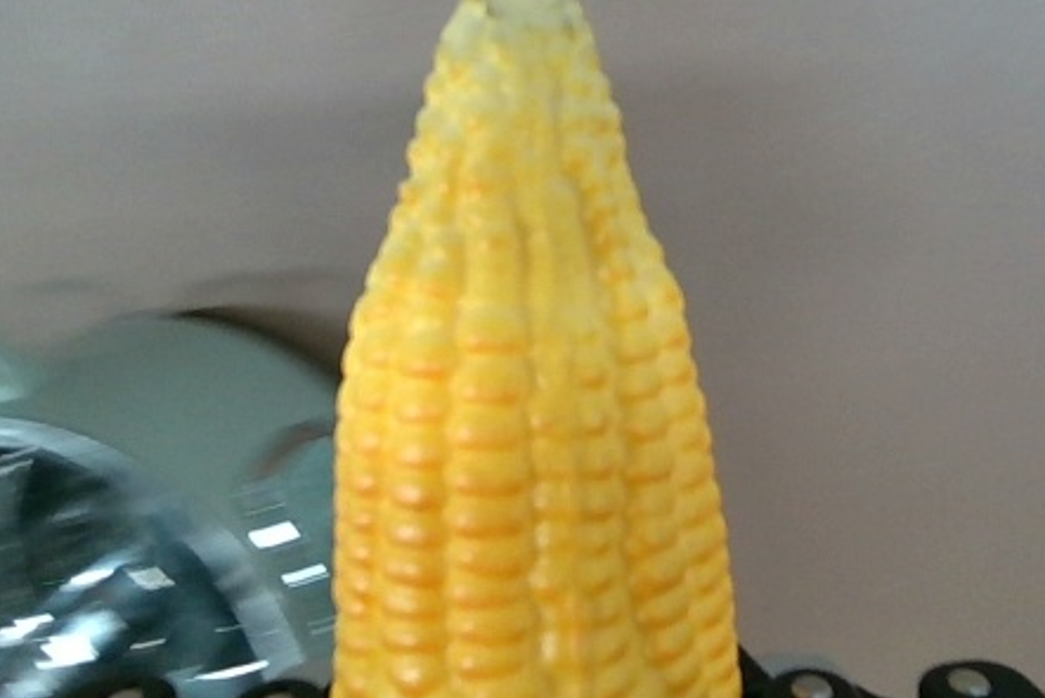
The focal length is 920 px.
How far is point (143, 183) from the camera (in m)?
0.449
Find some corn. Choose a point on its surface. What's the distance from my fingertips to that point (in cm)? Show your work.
Where the fingertips would meet: pixel (574, 599), depth ≈ 16.4 cm
Corn: pixel (537, 651), depth ≈ 9.5 cm
Forward = object depth - fingertip depth = 9.5 - 16.4 = -6.9 cm
Right of the fingertips ≈ 0.1 cm
Down from the fingertips ≈ -2.0 cm
Straight-line distance = √(forward² + right² + down²) = √((-6.9)² + 0.1² + (-2.0)²) = 7.2 cm
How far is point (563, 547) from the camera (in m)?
0.096
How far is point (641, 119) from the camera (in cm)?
39.9
